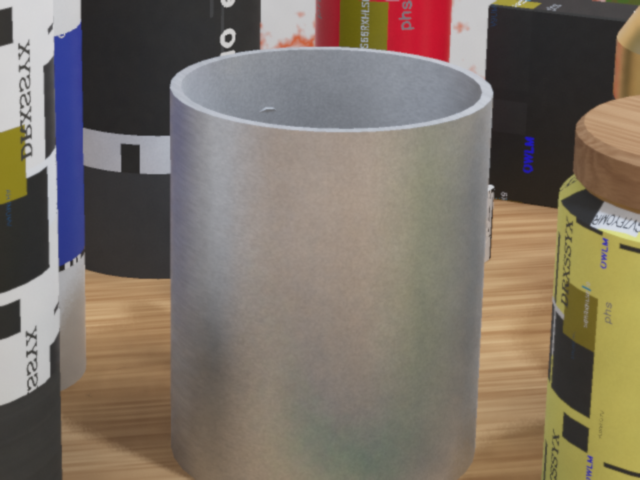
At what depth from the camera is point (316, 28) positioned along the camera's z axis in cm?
83.8

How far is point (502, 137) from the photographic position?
85.4 cm

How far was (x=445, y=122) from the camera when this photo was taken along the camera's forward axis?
0.570 meters

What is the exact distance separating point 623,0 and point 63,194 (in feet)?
6.977

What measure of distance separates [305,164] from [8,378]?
9.7 centimetres

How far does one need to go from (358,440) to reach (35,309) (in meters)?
0.097

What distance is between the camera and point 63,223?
655 mm

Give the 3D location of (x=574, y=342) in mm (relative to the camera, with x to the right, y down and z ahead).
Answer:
(65, 26, 544)

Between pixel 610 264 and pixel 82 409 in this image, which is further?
pixel 82 409

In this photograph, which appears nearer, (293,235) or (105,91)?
(293,235)

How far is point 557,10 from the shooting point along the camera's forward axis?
831 mm

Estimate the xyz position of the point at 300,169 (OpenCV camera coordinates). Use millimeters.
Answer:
(-5, -19, 563)

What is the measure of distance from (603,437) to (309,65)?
0.164 metres

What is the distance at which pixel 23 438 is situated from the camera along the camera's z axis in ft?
1.876

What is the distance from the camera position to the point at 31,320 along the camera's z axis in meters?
0.565

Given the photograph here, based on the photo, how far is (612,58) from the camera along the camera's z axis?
0.826m

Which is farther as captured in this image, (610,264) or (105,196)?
(105,196)
